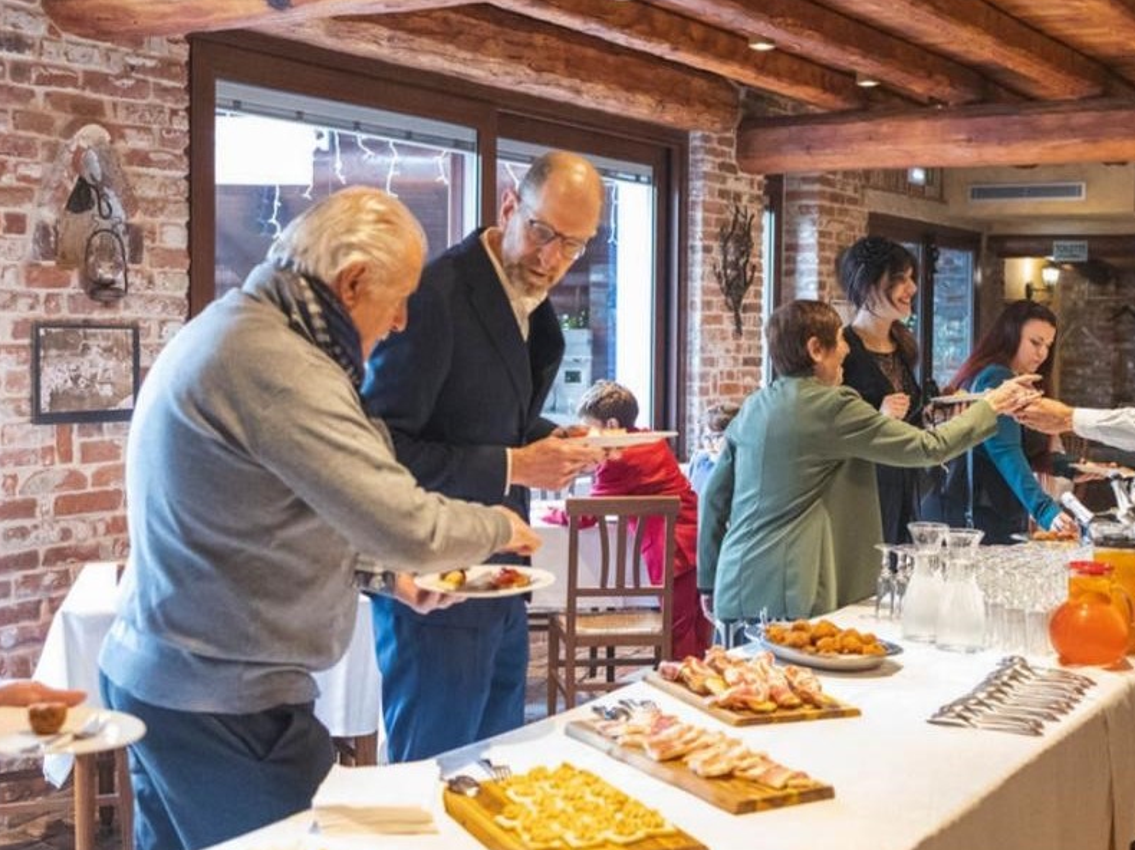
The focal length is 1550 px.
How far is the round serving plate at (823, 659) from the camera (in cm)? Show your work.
Edge pixels: (746, 633), (901, 651)
True size ≈ 29.4 cm
Size in pixels = √((901 - 746)² + (651 - 633)²) = 156 px
Distance from the camera = focal length · true size / size in pixels = 1550 · 29.4 / 156 = 292.1 cm
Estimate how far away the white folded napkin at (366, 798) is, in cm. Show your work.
Edge pixels: (313, 800), (438, 800)
True size ≈ 16.7 cm
Size in pixels = 438 - 313 = 125 px
Distance from the camera = focal length · true size / size in pixels = 1550 · 16.7 / 125 = 207.1 cm
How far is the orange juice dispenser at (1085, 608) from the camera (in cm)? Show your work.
Edge pixels: (1090, 559), (1090, 667)
True size ≈ 21.0 cm
Size in pixels = 667 - 559 = 108 px
Distance from the camera = focal length · true size / size in pixels = 1550 · 21.0 / 108 = 301.4 cm
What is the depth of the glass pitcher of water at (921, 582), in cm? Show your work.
Edge pixels: (930, 522), (916, 642)
True size ≈ 24.9 cm
Size in pixels = √((930 - 916)² + (642 - 522)²) = 121 px
Distance from the camera = focal length · true size / size in pixels = 1550 · 24.9 / 121 = 319.0 cm
